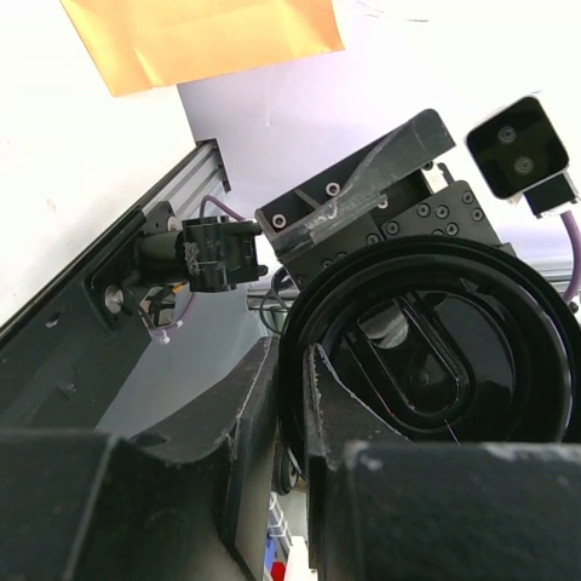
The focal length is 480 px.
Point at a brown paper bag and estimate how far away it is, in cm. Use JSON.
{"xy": [201, 36], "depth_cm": 48.3}
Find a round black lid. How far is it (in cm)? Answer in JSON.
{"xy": [442, 351], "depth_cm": 14.6}
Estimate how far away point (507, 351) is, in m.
0.144
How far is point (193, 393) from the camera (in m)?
0.693
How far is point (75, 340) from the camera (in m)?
0.466
